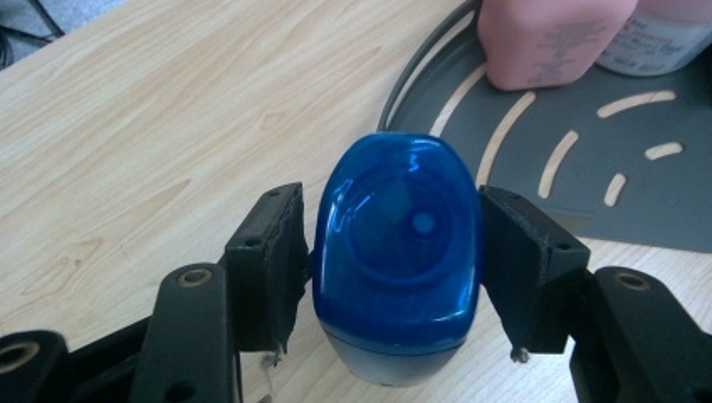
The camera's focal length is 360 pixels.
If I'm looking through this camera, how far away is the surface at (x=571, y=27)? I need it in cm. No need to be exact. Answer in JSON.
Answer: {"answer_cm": 20}
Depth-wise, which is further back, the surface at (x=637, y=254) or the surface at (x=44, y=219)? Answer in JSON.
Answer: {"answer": "surface at (x=44, y=219)"}
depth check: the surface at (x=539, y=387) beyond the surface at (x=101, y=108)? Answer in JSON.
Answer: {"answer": false}
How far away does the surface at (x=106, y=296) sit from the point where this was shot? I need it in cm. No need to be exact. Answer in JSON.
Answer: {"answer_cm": 24}
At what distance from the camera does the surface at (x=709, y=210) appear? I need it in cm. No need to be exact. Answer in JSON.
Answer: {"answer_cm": 22}
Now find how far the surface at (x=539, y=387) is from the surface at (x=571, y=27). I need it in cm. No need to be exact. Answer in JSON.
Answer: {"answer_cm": 20}
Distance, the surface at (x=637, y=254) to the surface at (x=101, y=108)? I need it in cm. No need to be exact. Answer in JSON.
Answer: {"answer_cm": 40}
